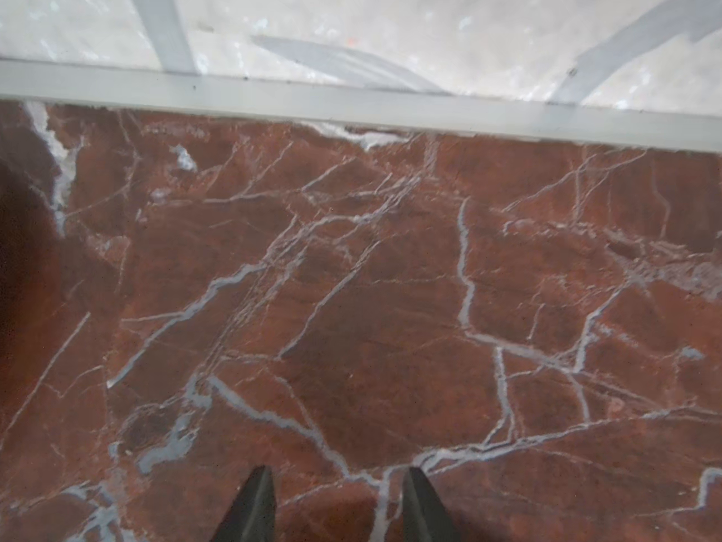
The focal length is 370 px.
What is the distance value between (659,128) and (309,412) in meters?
0.206

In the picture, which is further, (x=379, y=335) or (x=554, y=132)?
(x=554, y=132)

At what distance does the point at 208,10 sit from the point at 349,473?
0.192 meters

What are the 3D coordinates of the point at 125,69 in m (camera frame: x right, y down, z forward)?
(-0.118, -0.094, 0.182)

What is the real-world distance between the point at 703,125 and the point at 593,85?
55 millimetres

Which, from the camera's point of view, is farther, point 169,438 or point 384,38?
point 384,38

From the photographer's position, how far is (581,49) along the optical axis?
7.08 inches

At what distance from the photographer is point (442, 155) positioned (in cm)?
17.3

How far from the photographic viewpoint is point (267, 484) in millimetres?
87

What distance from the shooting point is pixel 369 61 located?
0.606 feet

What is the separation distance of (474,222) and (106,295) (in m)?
0.154

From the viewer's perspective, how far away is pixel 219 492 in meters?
0.128

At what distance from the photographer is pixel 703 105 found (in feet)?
0.633

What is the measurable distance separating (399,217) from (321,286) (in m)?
0.044

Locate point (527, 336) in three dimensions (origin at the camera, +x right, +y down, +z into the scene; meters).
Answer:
(0.066, 0.025, 0.153)

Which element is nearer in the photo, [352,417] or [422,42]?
[352,417]

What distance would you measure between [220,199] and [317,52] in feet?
0.276

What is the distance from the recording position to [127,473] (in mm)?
128

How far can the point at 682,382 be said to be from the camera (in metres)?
0.153

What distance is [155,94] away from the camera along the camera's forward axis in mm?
175

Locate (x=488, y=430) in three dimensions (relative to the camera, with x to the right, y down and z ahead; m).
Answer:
(0.047, 0.056, 0.142)
